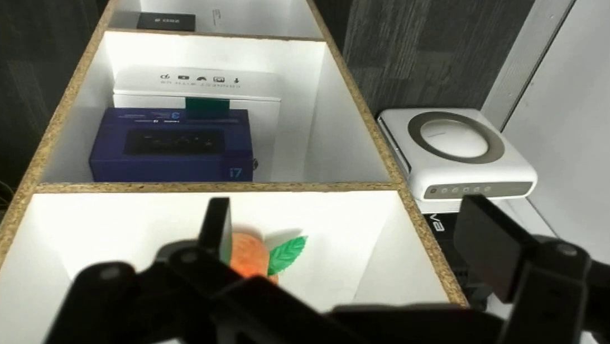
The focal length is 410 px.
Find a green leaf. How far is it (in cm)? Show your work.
Pixel: (284, 253)
Opposite edges: (268, 265), (305, 243)
Span in pixels = √((305 - 268)² + (265 - 243)²) = 43 px
True span ≈ 3.4 cm
Distance from the camera = focal length × true span / span in pixels = 410 × 3.4 / 43 = 32.4 cm
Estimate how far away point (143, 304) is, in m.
0.10
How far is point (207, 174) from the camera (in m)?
0.41
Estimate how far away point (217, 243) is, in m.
0.12
